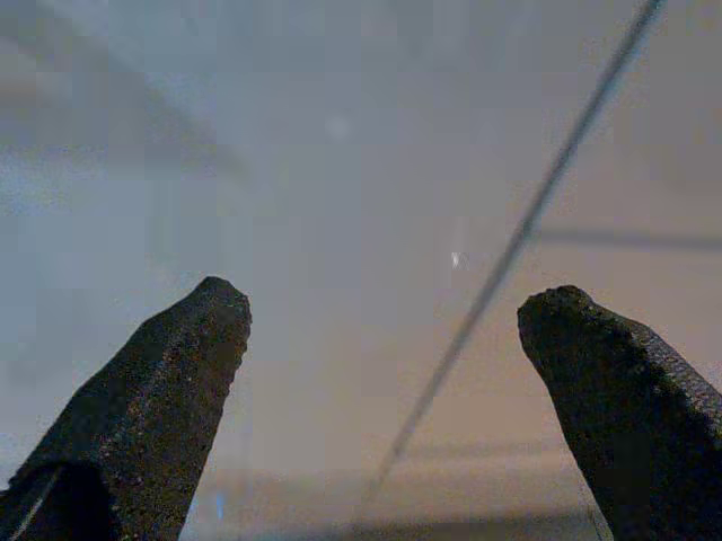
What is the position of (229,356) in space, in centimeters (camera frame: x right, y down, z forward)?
(-2.6, 1.8, 9.3)

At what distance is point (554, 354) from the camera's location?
3.66 inches

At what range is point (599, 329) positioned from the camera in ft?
0.256

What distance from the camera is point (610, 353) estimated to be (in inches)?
2.93

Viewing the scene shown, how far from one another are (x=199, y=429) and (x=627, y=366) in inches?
2.78

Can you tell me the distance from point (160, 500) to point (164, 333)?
0.081 feet

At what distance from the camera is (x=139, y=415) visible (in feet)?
0.200

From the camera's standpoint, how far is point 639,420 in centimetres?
6.8

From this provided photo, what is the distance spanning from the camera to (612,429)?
0.074 metres

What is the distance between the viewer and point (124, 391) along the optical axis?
0.063m

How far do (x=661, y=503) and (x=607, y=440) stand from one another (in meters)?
0.012

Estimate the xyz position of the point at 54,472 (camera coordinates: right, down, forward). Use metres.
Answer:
(-0.036, 0.024, 0.054)

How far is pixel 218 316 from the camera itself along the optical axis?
0.285ft

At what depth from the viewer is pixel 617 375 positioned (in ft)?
0.239

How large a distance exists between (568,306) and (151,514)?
0.079 m

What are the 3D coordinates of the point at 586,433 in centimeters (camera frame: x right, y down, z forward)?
(4.1, 3.0, 8.2)

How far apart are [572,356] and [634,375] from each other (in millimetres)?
17
